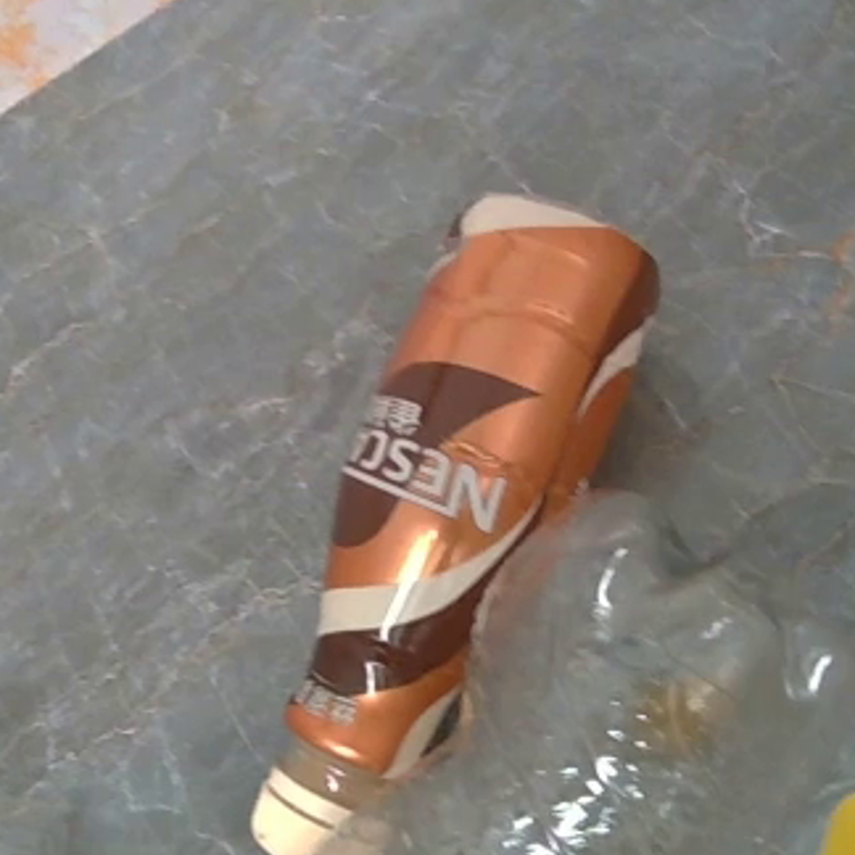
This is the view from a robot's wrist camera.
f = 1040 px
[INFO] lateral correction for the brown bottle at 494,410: Right 4 cm
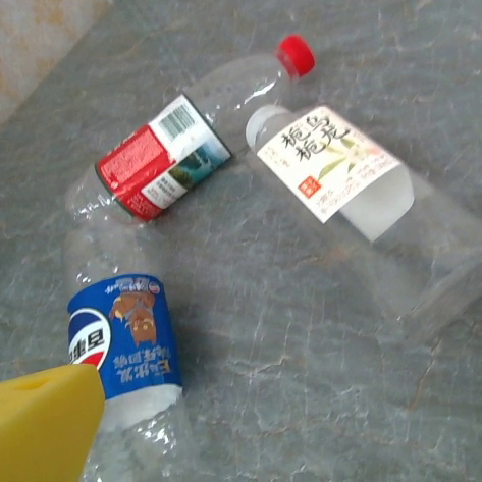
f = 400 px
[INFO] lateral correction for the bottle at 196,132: Left 8 cm
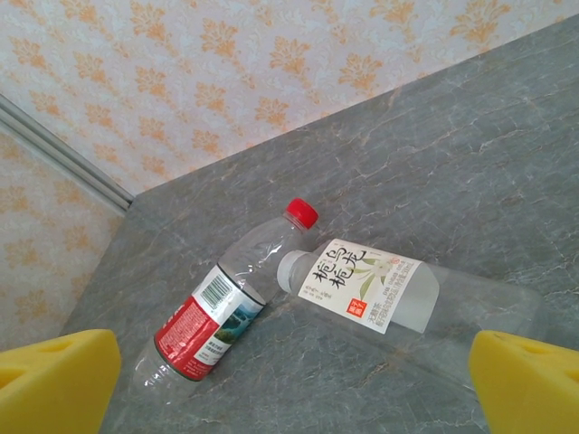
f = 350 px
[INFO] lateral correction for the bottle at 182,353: Left 10 cm
